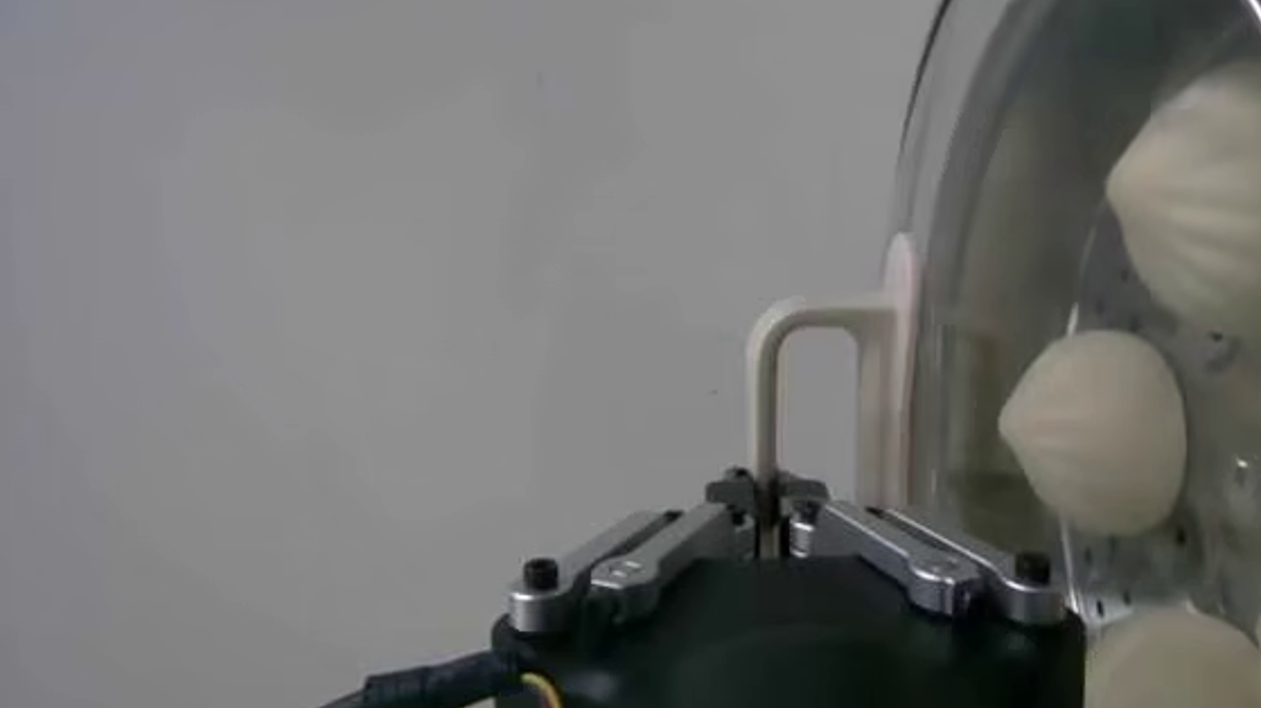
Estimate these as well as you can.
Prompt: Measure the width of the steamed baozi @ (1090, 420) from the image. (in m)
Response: The steamed baozi @ (1090, 420): about 0.062 m.

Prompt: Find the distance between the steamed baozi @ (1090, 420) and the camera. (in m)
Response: It's roughly 0.270 m from the lens.

